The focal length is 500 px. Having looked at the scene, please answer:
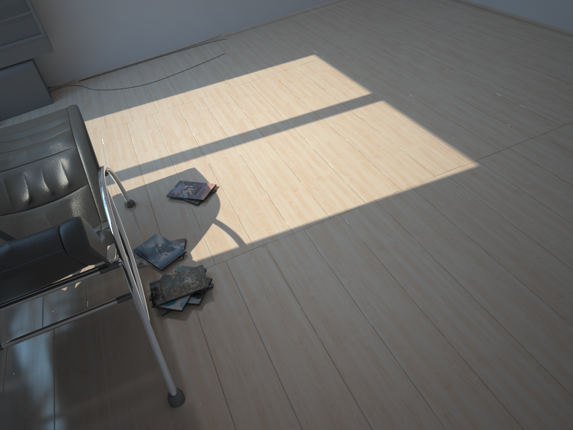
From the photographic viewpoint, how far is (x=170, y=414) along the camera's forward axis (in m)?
2.18

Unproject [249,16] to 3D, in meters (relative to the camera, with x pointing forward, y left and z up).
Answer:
(6.17, 0.46, 2.47)

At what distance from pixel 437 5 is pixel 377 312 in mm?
4573

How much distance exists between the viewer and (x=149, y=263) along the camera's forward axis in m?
2.98

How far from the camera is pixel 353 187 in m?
3.24

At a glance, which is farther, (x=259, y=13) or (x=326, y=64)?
(x=259, y=13)

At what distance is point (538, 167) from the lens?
121 inches

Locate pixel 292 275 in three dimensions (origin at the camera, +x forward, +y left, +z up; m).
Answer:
(2.71, -0.04, -0.33)

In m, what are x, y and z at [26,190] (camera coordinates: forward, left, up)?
(2.80, 1.47, 0.14)

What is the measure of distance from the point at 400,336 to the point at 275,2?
5.11 metres

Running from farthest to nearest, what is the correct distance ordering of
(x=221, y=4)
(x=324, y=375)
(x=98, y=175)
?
(x=221, y=4) → (x=98, y=175) → (x=324, y=375)

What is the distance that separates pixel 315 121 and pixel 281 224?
4.26ft

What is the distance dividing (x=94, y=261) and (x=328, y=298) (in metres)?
1.17

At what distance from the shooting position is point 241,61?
17.8 feet

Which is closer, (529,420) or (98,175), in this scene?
(529,420)

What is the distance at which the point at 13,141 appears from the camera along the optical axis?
10.2 ft

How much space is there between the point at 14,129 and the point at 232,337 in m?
2.07

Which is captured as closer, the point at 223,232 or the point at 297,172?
the point at 223,232

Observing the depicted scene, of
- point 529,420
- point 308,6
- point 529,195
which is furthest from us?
point 308,6

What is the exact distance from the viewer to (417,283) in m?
2.51

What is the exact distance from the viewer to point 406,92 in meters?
4.16

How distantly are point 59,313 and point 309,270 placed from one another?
1.44 metres

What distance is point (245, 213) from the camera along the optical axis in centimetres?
324
